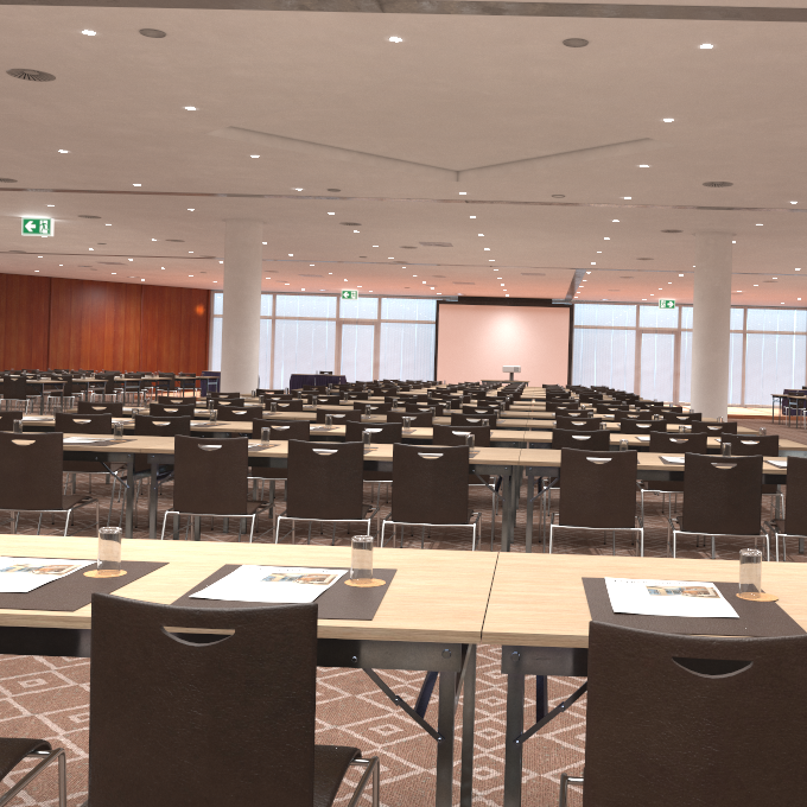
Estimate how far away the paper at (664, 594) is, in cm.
258.3
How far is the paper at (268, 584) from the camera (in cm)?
259.8
